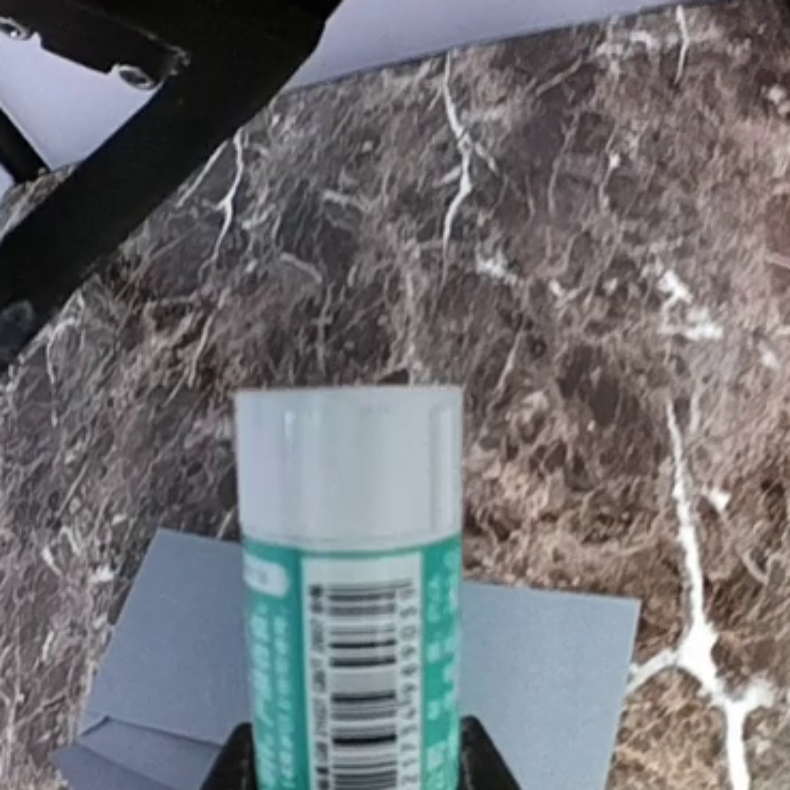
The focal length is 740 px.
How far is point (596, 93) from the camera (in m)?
0.41
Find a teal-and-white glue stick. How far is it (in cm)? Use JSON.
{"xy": [347, 474], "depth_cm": 6.4}
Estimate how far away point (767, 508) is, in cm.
23.2
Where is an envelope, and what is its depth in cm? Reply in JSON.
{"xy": [547, 656], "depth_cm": 23.4}
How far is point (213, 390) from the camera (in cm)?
38.4
